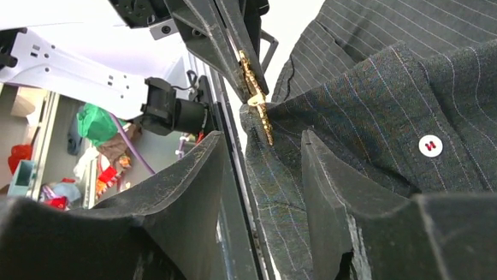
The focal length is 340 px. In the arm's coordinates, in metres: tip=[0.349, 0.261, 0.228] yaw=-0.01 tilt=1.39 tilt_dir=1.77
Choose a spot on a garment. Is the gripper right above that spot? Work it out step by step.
Garment: at (426, 44)
Where the gripper would land: (460, 183)
Error right in the image ≈ -0.001 m
Error up in the image ≈ 0.133 m
Image right, in the arm's axes = (cos(yaw), sin(yaw)) = (cos(-0.01), sin(-0.01)) = (1.000, -0.010)
Image up, in the arm's axes = (-sin(yaw), cos(yaw)) = (0.010, 1.000)
Move = error right * image right + error up * image up = -0.001 * (1.000, -0.010) + 0.133 * (0.010, 1.000) = (0.000, 0.133) m
Target = tip + move = (0.349, 0.261) + (0.000, 0.133) = (0.349, 0.394) m
Length of the move = sqrt(0.000^2 + 0.133^2) = 0.133 m
Lined up (within 0.02 m)? 0.133 >= 0.02, so no
